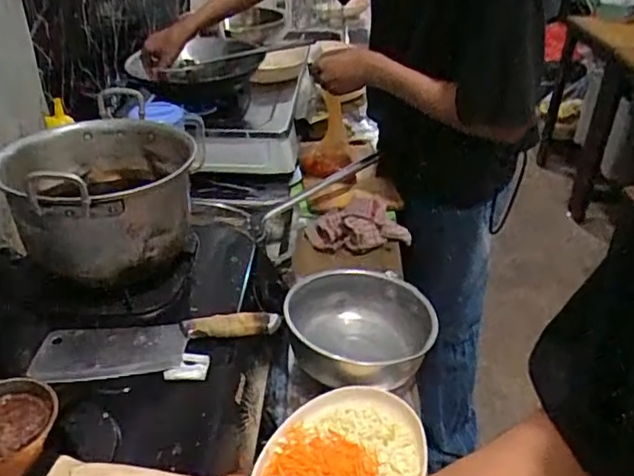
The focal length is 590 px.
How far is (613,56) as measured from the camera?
2.08m

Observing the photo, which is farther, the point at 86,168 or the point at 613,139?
the point at 613,139

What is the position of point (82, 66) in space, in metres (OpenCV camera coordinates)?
(-0.444, -0.325, 1.091)

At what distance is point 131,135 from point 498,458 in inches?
23.85

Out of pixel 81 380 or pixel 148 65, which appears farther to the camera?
pixel 148 65

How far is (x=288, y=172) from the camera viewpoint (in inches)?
46.73

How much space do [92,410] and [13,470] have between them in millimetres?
112

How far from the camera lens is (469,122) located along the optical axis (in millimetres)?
1146

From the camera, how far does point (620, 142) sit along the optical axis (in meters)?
2.09

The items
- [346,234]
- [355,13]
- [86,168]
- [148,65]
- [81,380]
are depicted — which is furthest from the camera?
[355,13]

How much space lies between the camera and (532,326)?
67.59 inches

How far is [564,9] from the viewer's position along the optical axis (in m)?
2.44

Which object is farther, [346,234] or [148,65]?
[148,65]

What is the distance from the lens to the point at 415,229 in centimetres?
120.8

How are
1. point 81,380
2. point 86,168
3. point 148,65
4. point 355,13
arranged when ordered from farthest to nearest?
point 355,13
point 148,65
point 86,168
point 81,380

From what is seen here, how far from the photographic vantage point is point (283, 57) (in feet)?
4.14

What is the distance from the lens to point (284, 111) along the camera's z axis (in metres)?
1.27

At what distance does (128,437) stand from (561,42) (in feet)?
7.91

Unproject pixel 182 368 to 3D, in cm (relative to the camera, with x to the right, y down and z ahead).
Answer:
(-14.4, 13.9, 62.2)

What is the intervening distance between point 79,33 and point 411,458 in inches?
34.79

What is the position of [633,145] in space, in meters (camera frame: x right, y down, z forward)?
(1.075, -0.315, 2.093)

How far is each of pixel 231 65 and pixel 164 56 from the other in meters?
0.15

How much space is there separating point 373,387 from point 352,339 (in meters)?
0.12
